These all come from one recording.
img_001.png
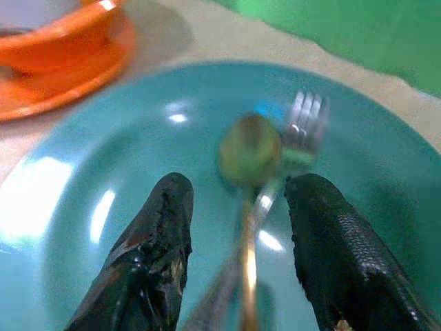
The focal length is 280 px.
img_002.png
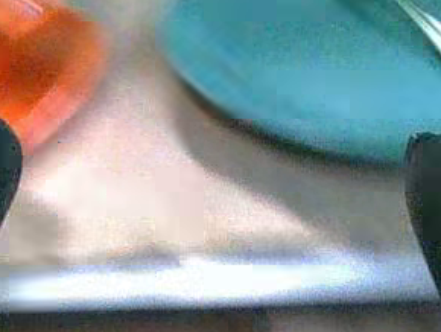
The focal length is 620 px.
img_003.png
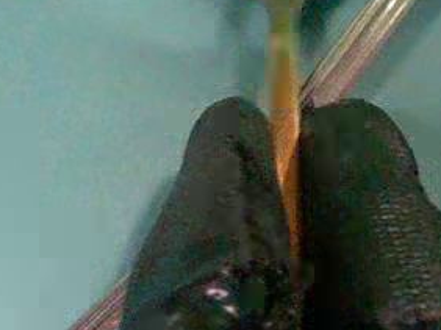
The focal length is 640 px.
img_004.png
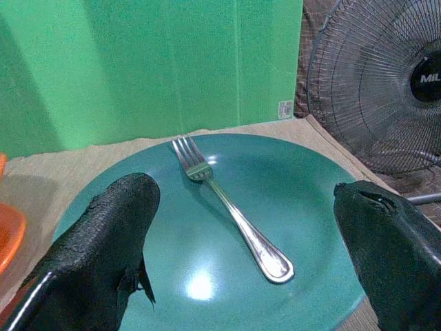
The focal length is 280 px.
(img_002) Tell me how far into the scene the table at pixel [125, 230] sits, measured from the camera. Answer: 24.3 centimeters.
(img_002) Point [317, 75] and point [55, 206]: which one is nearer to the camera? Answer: Point [55, 206].
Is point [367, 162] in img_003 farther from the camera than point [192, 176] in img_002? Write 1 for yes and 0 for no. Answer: 0
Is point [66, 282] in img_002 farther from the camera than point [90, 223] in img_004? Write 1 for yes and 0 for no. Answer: 1
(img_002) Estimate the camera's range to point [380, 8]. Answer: 32.7 centimeters.
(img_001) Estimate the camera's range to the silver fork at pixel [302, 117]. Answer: 17.2 centimeters.
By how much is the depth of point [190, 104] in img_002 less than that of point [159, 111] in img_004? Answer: 6.8 centimeters.
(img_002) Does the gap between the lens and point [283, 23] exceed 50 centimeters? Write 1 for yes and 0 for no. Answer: 0
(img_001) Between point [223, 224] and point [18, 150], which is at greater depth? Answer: Point [18, 150].
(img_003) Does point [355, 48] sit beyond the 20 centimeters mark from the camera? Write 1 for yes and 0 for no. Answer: 0
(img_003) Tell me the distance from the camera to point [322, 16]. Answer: 11.2 centimeters.
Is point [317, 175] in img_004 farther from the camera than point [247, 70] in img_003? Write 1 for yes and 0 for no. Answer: 1
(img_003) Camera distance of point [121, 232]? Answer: 10.7 centimeters.
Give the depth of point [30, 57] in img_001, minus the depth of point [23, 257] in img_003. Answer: 7.4 centimeters.
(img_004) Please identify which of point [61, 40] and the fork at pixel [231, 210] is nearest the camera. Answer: The fork at pixel [231, 210].
